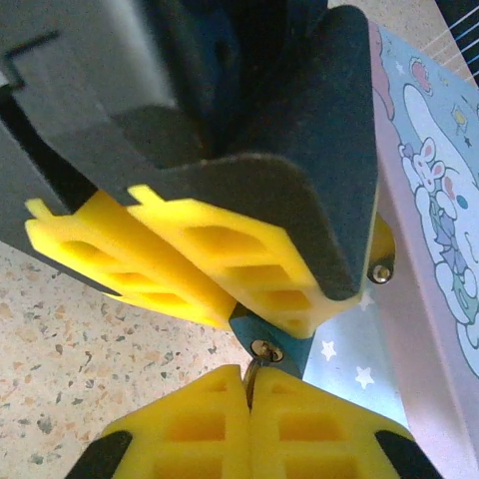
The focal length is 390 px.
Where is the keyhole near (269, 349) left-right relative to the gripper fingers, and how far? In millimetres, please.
4 millimetres right.

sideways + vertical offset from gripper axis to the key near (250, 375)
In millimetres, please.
0 millimetres left; 8 millimetres up.

